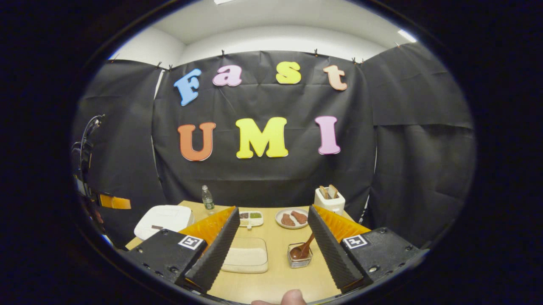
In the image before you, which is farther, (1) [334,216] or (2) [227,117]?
(2) [227,117]

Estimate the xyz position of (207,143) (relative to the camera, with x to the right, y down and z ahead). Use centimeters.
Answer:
(-47.6, -9.9, 90.6)

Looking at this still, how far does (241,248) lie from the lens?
424 millimetres

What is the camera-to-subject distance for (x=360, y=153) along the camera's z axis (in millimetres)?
933

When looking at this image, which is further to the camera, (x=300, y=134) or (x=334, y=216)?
(x=300, y=134)

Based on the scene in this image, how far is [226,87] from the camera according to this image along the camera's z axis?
0.88 m

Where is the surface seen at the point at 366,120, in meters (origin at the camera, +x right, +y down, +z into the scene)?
(0.805, -0.336, 0.932)

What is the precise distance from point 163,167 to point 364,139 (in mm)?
1684

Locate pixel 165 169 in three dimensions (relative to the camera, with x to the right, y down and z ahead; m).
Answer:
(-0.894, 0.130, 0.865)

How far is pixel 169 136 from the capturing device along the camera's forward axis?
2.681 feet

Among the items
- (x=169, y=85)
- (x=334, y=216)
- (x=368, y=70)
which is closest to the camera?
(x=334, y=216)

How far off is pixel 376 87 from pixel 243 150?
1.33 metres

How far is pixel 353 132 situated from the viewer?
3.082ft

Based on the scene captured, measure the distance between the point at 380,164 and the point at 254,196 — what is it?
1039 millimetres

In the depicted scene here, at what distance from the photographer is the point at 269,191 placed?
0.94 meters

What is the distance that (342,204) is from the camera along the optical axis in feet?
1.86

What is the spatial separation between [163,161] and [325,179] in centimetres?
128.3

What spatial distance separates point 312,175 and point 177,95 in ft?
4.10

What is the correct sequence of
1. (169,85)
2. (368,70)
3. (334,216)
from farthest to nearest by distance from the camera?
1. (368,70)
2. (169,85)
3. (334,216)

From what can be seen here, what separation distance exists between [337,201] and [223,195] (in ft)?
2.54

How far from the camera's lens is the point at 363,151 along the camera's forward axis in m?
0.93

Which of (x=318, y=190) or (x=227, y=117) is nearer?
(x=318, y=190)

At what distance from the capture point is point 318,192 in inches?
27.90
